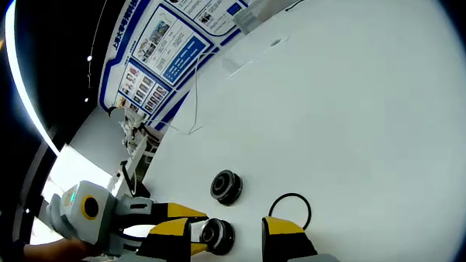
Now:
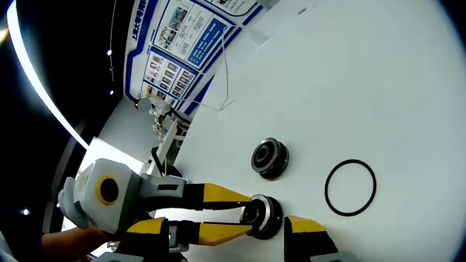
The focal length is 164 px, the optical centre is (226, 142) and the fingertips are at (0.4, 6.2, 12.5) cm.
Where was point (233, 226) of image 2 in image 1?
[194, 244]
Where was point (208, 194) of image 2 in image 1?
[171, 212]
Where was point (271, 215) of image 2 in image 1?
[223, 235]
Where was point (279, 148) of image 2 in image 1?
[233, 179]
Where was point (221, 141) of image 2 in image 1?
[186, 165]
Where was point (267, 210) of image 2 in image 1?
[221, 231]
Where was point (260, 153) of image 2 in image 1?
[217, 183]
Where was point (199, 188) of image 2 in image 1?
[164, 207]
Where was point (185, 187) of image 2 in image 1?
[153, 206]
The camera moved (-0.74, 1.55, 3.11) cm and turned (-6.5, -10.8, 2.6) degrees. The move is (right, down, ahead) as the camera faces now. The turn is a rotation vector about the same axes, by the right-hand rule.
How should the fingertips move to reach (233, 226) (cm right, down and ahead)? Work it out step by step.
Match in image 1: (194, 244)
Lens distortion: too large to triangulate
Estimated depth ≈ 13.1 cm
Right of the camera ≈ 0.6 cm
Down from the camera ≈ 7.4 cm
From the fingertips = (right, down, depth) - fingertips = (0.6, 7.4, 13.1) - (0.4, 6.2, 12.5) = (0.2, 1.2, 0.6) cm
Is that point where the fingertips would close? maybe
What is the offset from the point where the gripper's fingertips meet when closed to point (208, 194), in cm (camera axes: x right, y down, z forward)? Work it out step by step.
Match in image 1: (171, 212)
Lens distortion: too large to triangulate
Estimated depth ≈ 15.2 cm
Right of the camera ≈ -1.8 cm
Down from the camera ≈ 5.1 cm
From the fingertips = (right, down, depth) - fingertips = (-1.8, 5.1, 15.2) - (0.4, 6.2, 12.5) = (-2.2, -1.1, 2.7) cm
Is that point where the fingertips would close? no
